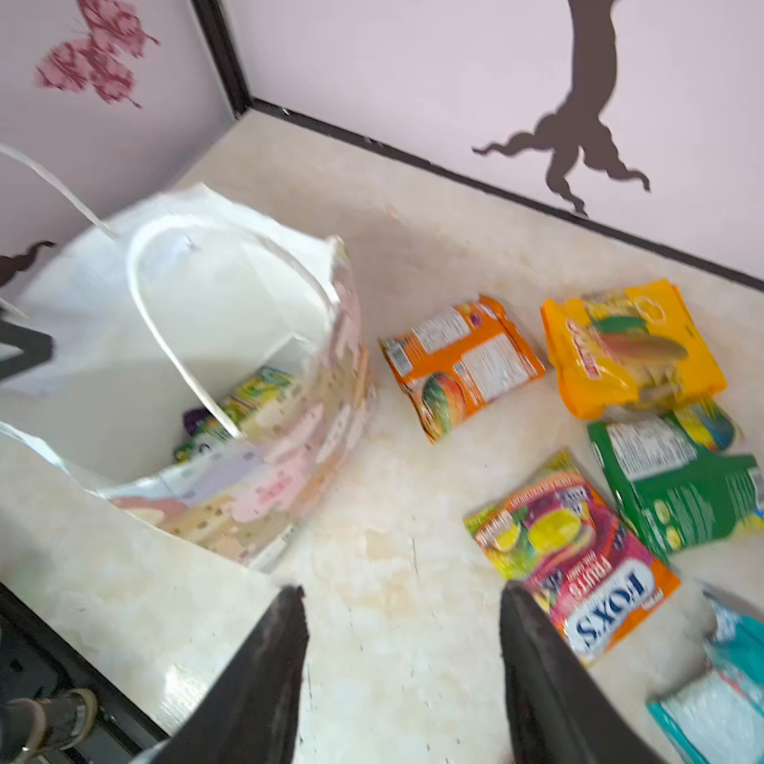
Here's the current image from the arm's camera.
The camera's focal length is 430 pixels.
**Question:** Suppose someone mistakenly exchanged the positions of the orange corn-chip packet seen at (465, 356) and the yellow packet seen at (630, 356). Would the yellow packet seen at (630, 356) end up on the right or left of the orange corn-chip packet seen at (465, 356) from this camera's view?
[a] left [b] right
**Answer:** [a]

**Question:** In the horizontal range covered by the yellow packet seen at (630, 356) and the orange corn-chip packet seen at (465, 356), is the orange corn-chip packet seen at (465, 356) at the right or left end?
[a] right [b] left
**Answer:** [b]

